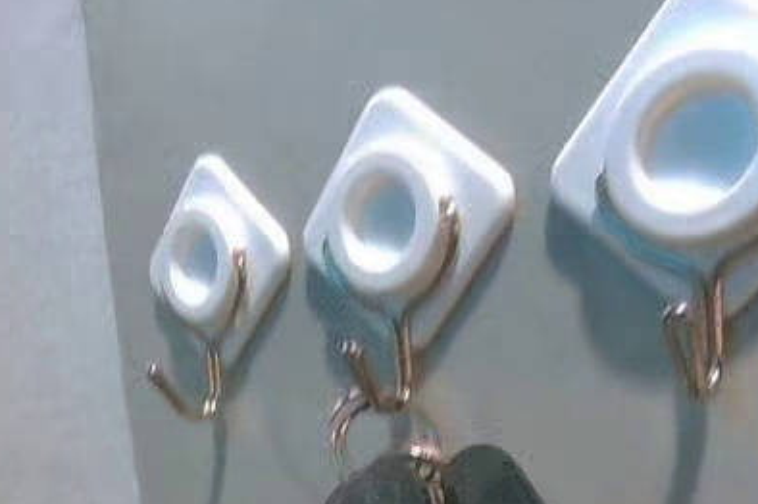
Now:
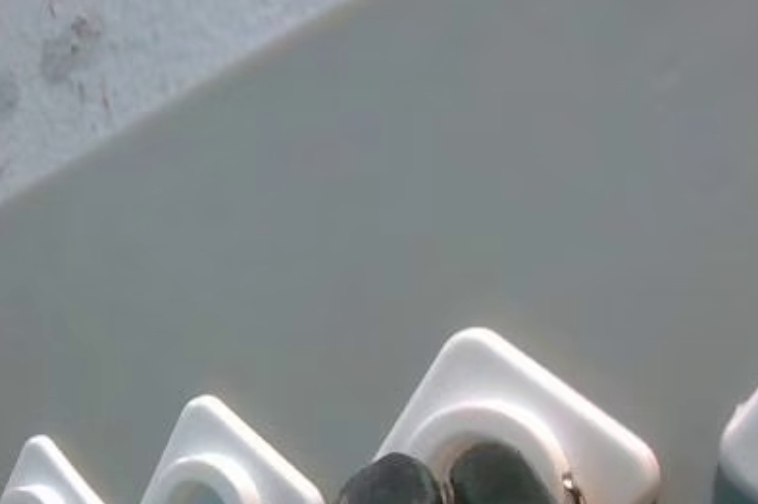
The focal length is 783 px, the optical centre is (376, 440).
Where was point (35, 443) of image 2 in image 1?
[204, 165]
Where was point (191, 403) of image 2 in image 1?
[375, 97]
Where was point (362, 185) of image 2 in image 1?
out of view
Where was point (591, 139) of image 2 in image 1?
out of view
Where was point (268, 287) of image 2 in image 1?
out of view
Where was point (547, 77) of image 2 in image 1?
out of view
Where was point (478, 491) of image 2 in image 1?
on the gripper
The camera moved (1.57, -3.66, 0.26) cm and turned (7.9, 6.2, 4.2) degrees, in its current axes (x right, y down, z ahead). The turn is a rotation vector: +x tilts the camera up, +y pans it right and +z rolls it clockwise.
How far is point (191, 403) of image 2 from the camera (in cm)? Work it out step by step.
Same point in image 1: (375, 97)
Lens distortion: small
Corrected for the turn = (375, 97) rotated by (-7.9, -6.2, -4.2) degrees = (272, 221)
Parallax in y = 221 − 403 = -182 px
Pixels from centre = 221 − 440 = -219 px
Depth = (focal length × move down − pixels from centre × move ahead) / parallax = (783 × (-3.66) − (-219) × 0.26) / (-182) = (-2865.78 − (-56.94)) / (-182) = -2808.84 / (-182) = 15.4 cm
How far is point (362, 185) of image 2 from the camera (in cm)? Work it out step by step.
Same point in image 1: out of view, so can't triangulate
Depth ≈ 12.9 cm
